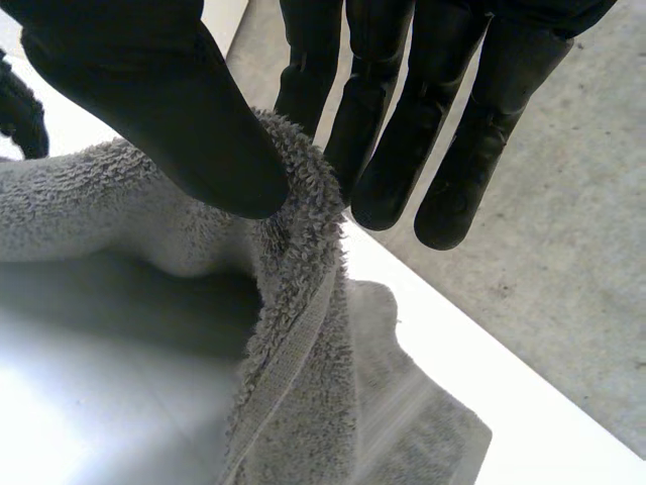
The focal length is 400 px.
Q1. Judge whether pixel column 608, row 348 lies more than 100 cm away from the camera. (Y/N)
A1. N

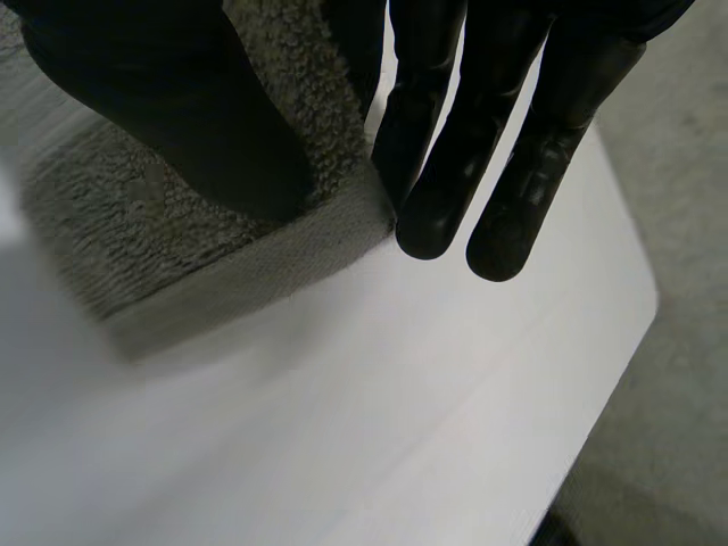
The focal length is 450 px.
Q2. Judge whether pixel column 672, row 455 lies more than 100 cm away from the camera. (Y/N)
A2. N

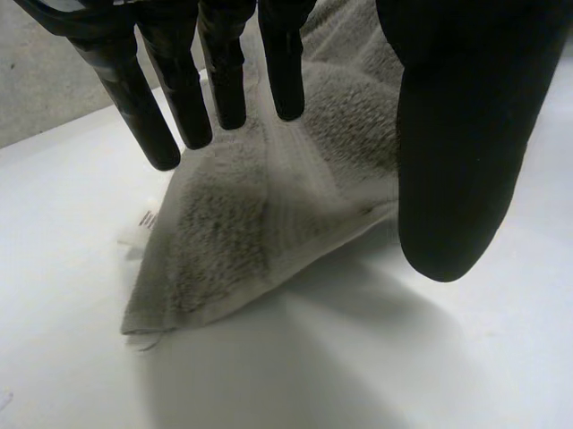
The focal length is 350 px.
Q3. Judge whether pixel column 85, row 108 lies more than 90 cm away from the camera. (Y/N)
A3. N

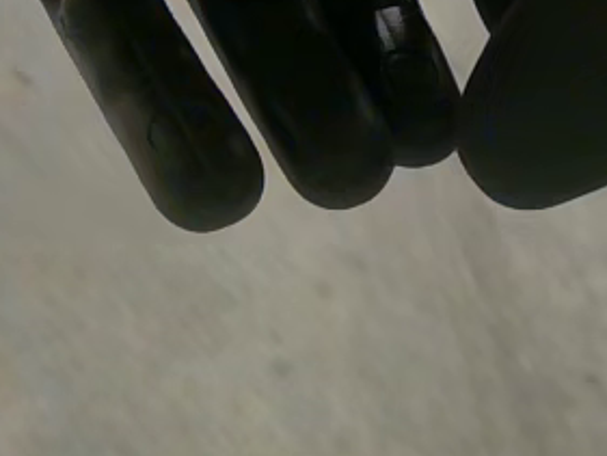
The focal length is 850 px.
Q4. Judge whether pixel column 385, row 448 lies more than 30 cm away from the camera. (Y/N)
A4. Y

